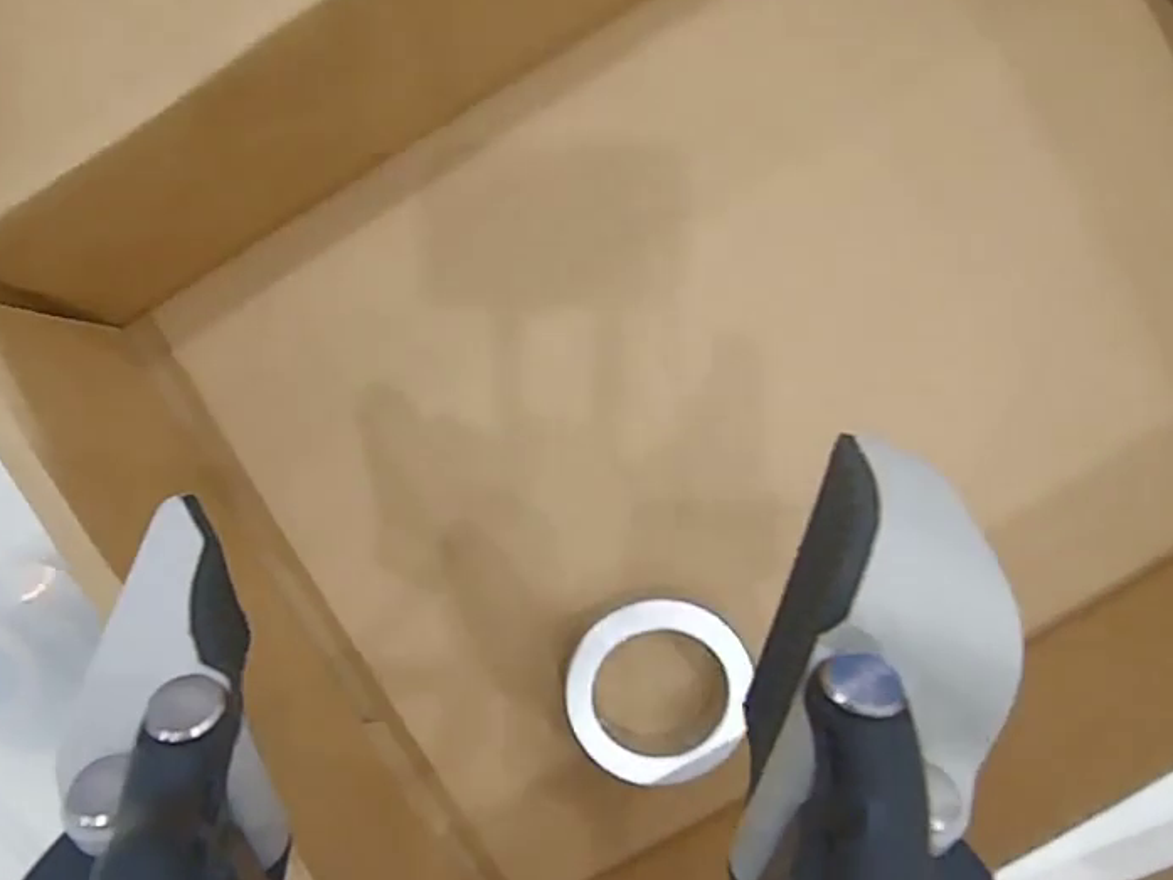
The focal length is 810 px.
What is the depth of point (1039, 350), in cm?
21.2
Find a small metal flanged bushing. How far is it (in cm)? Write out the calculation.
Pixel: (623, 625)
Endpoints: (645, 786), (669, 597)
Size in the image = sqrt((669 - 645)^2 + (786 - 597)^2) = 191 px
Physical size: about 5.0 cm
Distance = focal length * physical size / size in the image = 810 * 5.0 / 191 = 21.2 cm
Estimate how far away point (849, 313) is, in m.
0.215
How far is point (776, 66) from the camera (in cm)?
21.1
